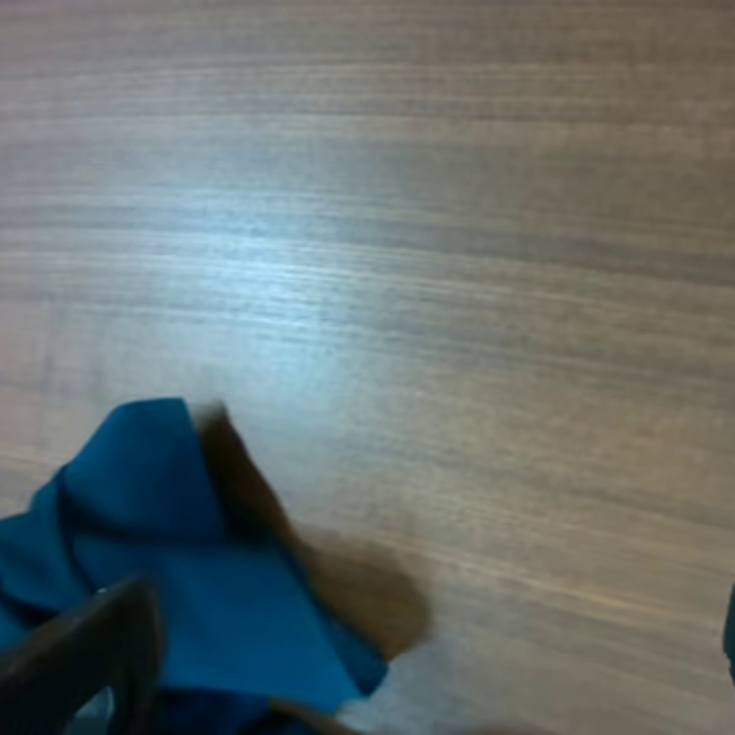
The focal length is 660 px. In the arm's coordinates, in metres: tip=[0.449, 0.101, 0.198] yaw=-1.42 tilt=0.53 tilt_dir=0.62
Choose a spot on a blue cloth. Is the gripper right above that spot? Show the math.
Blue cloth: at (123, 519)
Spot straight below the gripper: (581, 464)
Gap right in the image ≈ -0.209 m
Gap up in the image ≈ -0.029 m
Image right, in the arm's axes = (cos(yaw), sin(yaw)) = (cos(-1.42), sin(-1.42)) = (0.150, -0.989)
Image up, in the arm's axes = (-sin(yaw), cos(yaw)) = (0.989, 0.150)
Move = gap right * image right + gap up * image up = -0.209 * (0.150, -0.989) + (-0.029) * (0.989, 0.150) = (-0.060, 0.202) m
New position = tip + move = (0.449, 0.101) + (-0.060, 0.202) = (0.389, 0.303) m
Distance to move = sqrt((-0.060)^2 + 0.202^2) = 0.211 m
Lined up (within 0.02 m)? 0.211 >= 0.02, so no
